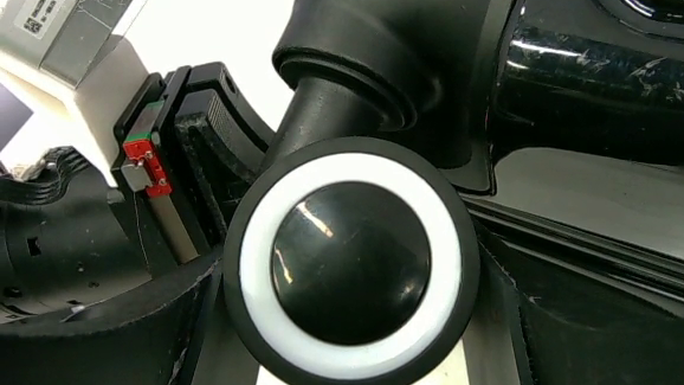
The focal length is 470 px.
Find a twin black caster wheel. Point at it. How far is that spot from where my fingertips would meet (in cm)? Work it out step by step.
Where the fingertips would meet: pixel (360, 225), depth ≈ 14.9 cm
Twin black caster wheel: pixel (350, 257), depth ≈ 10.2 cm
Forward = object depth − fingertip depth = 10.2 − 14.9 = -4.7 cm
Right of the fingertips ≈ 0.0 cm
Down from the fingertips ≈ 0.1 cm
Total distance = √(forward² + right² + down²) = √((-4.7)² + 0.0² + 0.1²) = 4.7 cm
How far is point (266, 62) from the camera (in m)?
0.444
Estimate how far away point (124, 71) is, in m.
0.173
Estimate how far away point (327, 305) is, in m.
0.099
